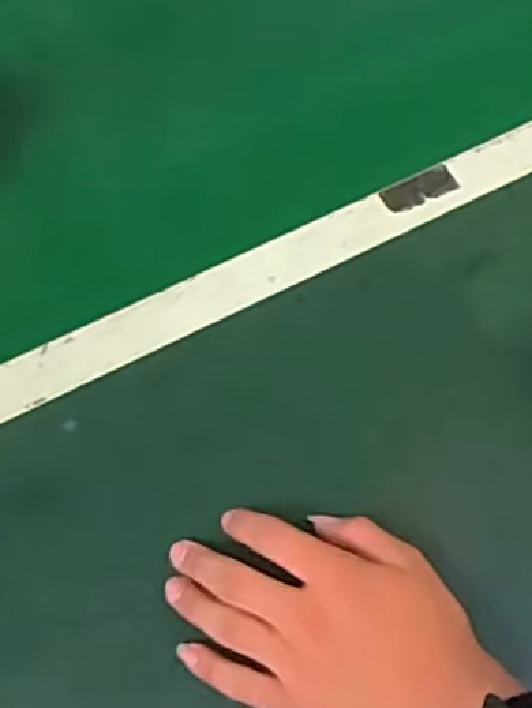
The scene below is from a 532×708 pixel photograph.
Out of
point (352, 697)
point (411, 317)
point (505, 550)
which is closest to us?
point (352, 697)

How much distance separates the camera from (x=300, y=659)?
0.41 meters

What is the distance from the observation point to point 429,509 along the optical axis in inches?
18.27

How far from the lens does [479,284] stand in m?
0.52

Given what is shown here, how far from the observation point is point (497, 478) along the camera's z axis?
1.539ft

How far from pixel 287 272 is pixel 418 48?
1.254 feet

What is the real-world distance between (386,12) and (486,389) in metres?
0.46

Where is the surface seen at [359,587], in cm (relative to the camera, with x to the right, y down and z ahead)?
(4.7, 11.1, 41.5)

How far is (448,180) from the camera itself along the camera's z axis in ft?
1.82

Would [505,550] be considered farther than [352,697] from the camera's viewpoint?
Yes

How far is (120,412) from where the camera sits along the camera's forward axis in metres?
0.50

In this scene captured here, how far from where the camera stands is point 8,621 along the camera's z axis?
1.497 feet

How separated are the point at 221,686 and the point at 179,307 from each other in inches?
8.77

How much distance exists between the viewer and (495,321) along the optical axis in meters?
0.51

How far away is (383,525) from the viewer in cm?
45.7

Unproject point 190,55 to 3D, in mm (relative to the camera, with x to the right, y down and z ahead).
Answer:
(-75, -300, 799)

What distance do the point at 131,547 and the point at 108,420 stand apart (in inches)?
2.99

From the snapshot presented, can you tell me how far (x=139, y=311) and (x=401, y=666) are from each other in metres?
0.26

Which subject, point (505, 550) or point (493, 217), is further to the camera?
point (493, 217)

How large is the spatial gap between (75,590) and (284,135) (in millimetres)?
354

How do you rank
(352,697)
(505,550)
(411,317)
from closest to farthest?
(352,697) → (505,550) → (411,317)

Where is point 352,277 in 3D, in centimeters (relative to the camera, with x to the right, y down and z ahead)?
(5.7, -5.1, 53.0)
